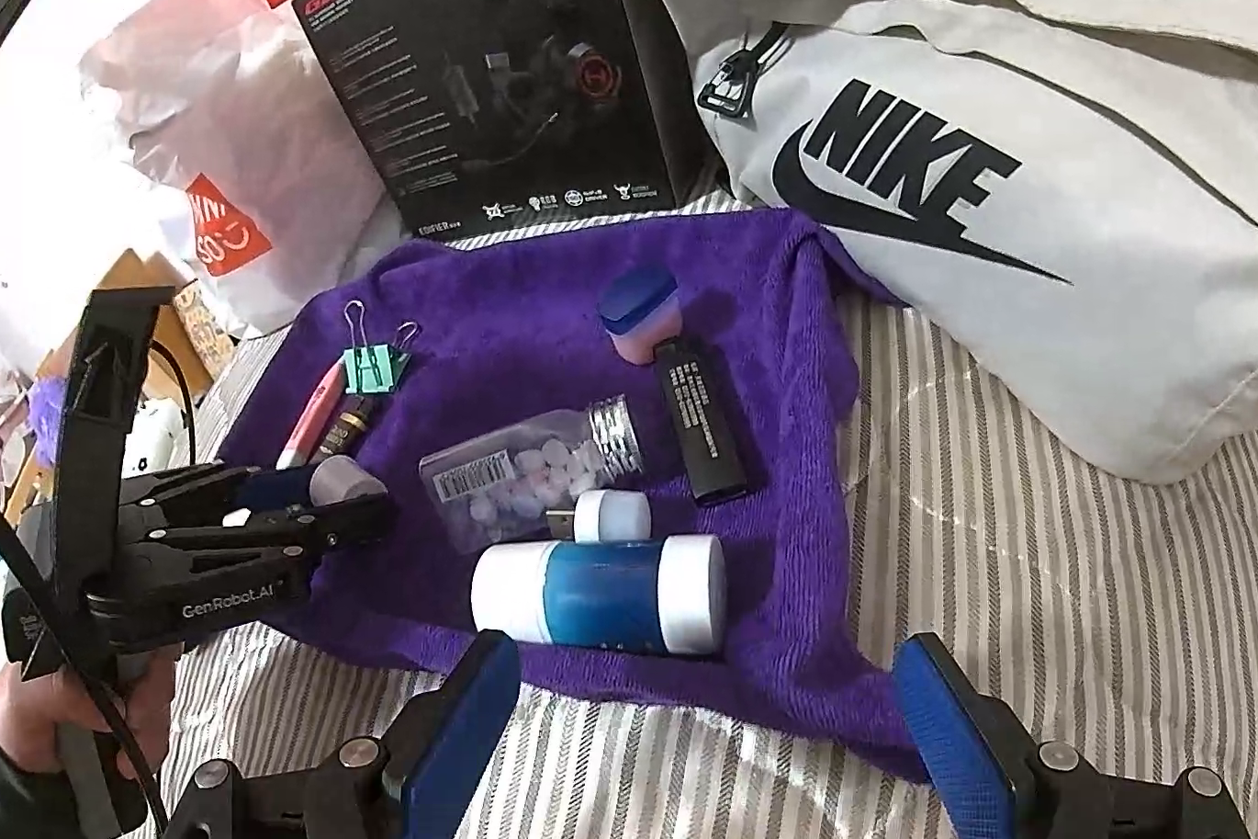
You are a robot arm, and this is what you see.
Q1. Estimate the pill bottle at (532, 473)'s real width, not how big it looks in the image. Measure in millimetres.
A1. Best guess: 34 millimetres.

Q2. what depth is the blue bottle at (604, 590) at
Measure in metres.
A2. The depth is 0.157 metres.

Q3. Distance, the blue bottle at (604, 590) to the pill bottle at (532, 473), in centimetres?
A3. I get 5.7 centimetres.

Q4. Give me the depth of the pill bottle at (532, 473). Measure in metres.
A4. Maybe 0.190 metres.

